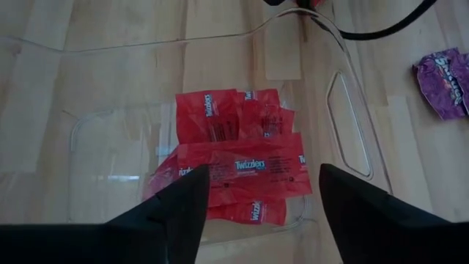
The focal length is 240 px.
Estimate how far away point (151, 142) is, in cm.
24.3
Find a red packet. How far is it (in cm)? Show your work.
Location: (207, 107)
Edge pixels: (176, 118), (238, 114)
Span in pixels = √((238 − 176)² + (118 − 114)²) = 62 px
Actual span ≈ 5.9 cm
Distance = focal length × actual span / span in pixels = 240 × 5.9 / 62 = 22.8 cm
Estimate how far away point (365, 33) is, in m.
0.293
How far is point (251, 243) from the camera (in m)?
0.220
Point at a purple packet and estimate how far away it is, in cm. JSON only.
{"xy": [440, 88], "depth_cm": 26.6}
